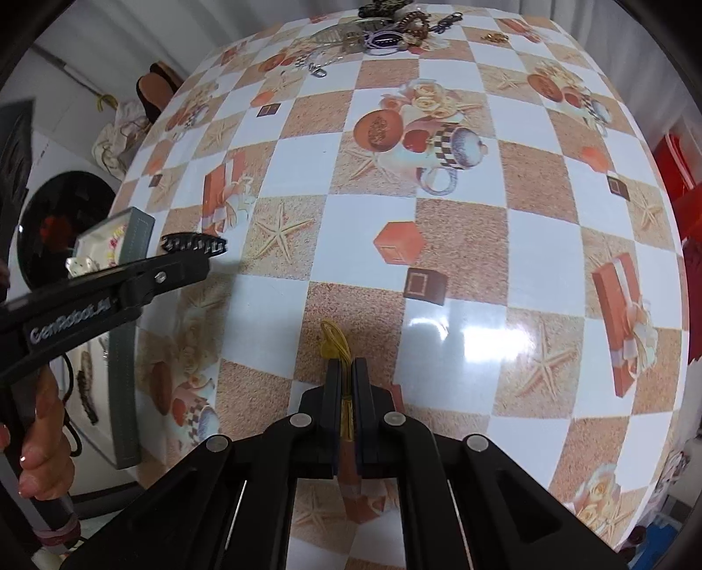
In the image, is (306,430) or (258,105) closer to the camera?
(306,430)

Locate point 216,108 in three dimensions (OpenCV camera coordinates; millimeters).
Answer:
(-173, -261, 269)

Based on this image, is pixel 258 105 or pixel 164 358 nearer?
pixel 164 358

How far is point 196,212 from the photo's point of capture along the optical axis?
0.23 meters

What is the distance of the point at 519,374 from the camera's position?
13.3cm

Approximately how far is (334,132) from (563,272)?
21.0 centimetres

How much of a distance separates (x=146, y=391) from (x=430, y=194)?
1.029 ft

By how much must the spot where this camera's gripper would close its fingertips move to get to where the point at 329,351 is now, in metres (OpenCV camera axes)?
(-0.009, -0.007, 0.019)

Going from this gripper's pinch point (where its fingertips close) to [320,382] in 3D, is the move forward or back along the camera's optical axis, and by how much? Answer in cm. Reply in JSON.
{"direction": "forward", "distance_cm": 3.8}

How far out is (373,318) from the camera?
0.16m

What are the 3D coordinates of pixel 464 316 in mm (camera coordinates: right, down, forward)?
(72, 10, 150)

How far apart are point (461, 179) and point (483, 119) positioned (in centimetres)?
7.5

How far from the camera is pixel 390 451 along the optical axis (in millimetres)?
66

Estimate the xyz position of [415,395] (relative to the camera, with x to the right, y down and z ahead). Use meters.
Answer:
(0.042, 0.057, 0.149)

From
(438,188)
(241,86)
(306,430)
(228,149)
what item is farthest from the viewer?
(241,86)

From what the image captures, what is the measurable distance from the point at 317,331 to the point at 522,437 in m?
0.15

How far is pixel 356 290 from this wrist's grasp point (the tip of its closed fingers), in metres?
0.06

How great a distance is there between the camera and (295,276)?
184mm

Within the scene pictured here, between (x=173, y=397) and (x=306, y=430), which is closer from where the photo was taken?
(x=306, y=430)

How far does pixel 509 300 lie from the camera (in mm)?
143

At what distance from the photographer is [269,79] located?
25.2 centimetres

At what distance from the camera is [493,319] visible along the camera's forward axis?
0.473ft

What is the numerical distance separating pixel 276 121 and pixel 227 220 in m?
0.12

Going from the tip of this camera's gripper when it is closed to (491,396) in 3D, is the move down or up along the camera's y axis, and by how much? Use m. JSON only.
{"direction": "down", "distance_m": 0.021}

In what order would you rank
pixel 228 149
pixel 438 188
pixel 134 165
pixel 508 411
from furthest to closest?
1. pixel 134 165
2. pixel 228 149
3. pixel 438 188
4. pixel 508 411

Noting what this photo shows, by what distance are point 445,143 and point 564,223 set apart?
0.352ft

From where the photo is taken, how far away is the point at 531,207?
0.15 meters
